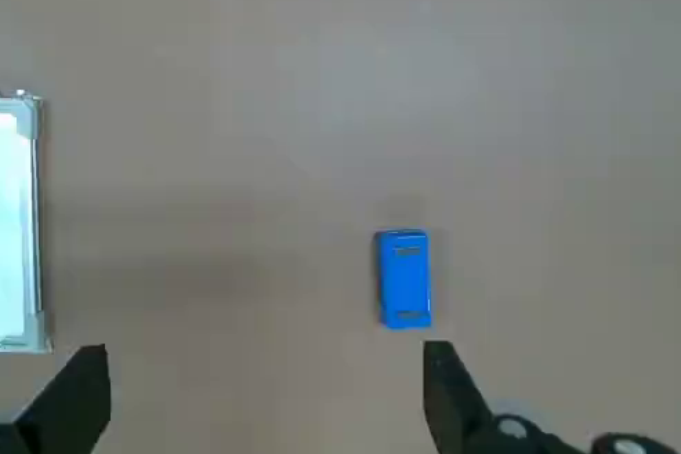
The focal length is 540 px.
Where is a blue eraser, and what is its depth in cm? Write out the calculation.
Position in the image: (404, 255)
Opposite edges: (401, 229), (407, 327)
Apparent span = √((407 - 401)² + (327 - 229)²) = 98 px
Real span ≈ 11.2 cm
Distance = focal length × real span / apparent span = 540 × 11.2 / 98 = 61.7 cm
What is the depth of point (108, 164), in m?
0.622
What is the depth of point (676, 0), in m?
0.620
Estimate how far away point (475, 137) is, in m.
0.626
